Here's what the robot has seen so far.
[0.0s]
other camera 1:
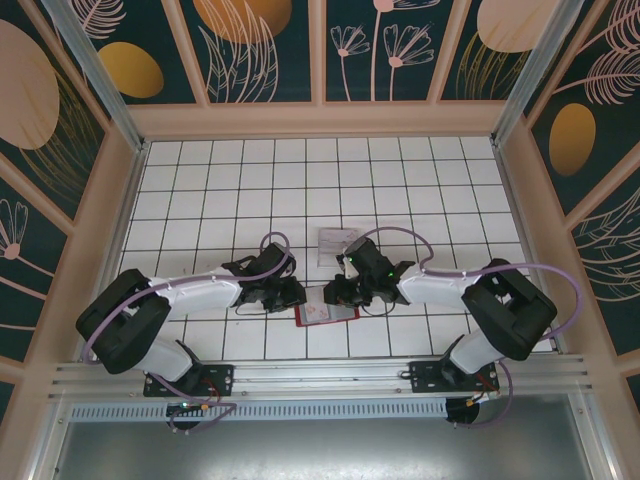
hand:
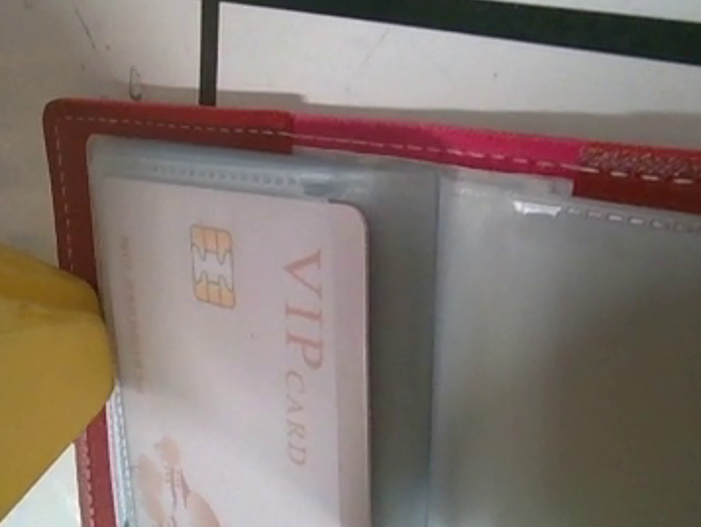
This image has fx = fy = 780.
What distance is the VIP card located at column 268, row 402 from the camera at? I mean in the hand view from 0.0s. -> Around 4.3 inches.
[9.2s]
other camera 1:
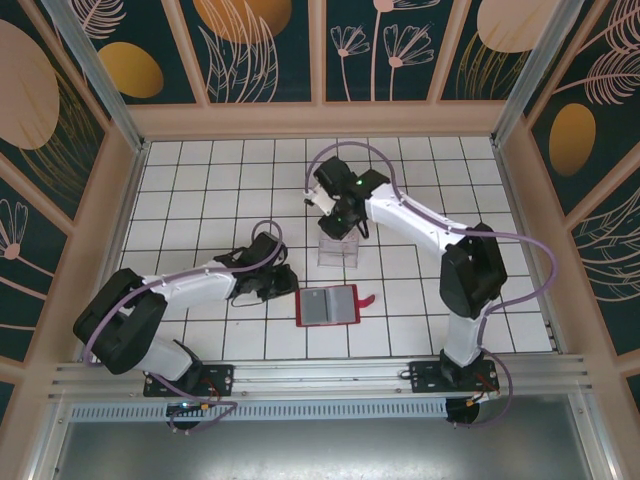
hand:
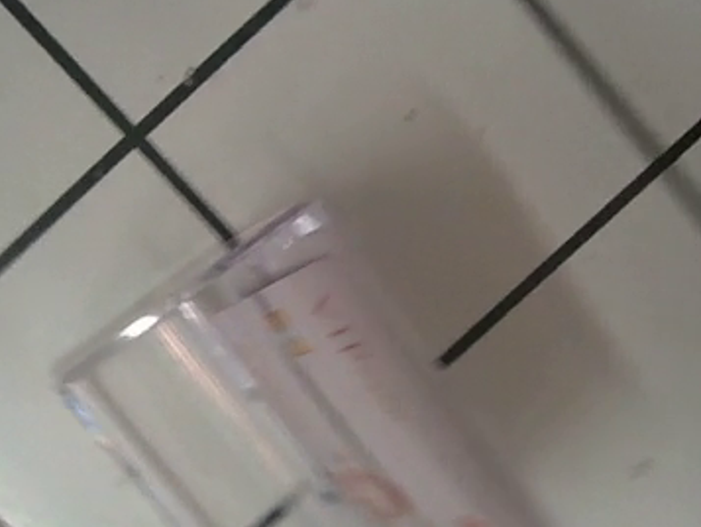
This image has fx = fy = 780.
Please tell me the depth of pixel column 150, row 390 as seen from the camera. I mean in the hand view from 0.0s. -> Roughly 5.0 inches.
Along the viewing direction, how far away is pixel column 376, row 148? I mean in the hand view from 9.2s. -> Depth: 8.1 inches.
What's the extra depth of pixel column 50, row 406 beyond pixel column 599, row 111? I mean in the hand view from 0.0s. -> Estimated 1.3 inches.
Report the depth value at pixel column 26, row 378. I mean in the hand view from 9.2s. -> 7.9 inches or so.
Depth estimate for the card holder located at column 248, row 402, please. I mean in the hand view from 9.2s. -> Its depth is about 8.1 inches.
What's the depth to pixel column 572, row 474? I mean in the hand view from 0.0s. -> About 3.6 inches.
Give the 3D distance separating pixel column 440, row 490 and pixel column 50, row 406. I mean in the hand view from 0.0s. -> They're about 2.4 inches apart.
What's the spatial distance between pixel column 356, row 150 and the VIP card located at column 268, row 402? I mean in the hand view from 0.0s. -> Roughly 1.5 inches in a straight line.
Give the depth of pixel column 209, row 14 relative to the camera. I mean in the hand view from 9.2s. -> About 7.8 inches from the camera.
